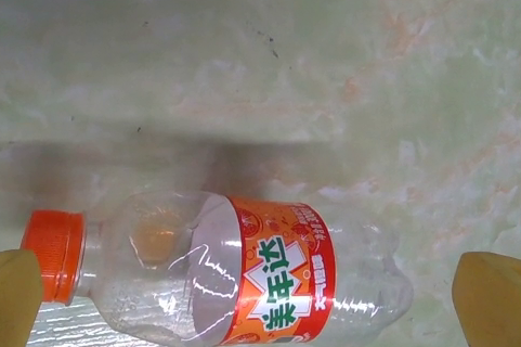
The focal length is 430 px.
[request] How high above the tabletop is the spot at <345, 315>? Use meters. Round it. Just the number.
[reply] 0.06
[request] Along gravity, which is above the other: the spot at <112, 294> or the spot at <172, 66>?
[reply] spot at <112, 294>
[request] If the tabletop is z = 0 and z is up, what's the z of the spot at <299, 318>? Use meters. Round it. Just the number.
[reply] 0.06
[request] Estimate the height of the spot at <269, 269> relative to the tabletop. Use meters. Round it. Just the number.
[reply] 0.06
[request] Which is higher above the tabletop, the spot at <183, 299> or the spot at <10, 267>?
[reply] spot at <10, 267>
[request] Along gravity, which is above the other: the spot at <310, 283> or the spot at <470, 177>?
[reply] spot at <310, 283>
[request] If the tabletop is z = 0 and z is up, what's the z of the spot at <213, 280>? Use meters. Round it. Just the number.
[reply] 0.06
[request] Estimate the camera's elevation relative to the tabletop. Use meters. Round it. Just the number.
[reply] 0.19
